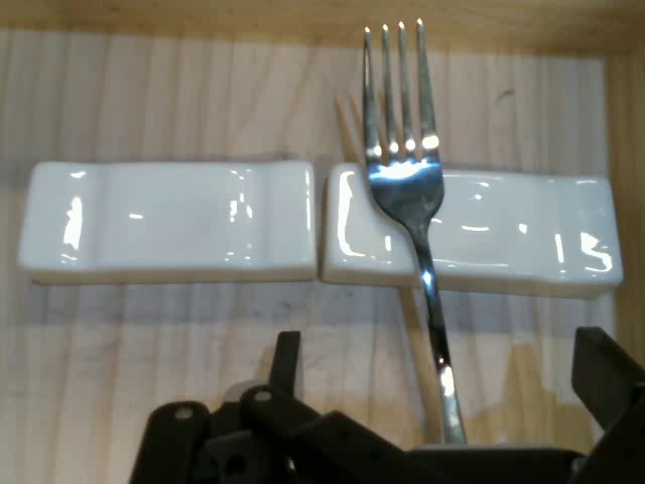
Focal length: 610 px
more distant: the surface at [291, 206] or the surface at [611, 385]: The surface at [291, 206].
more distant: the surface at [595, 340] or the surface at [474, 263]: The surface at [474, 263].
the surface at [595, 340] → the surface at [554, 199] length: 0.080 m.
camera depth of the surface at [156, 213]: 0.221 m.
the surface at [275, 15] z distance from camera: 0.240 m.
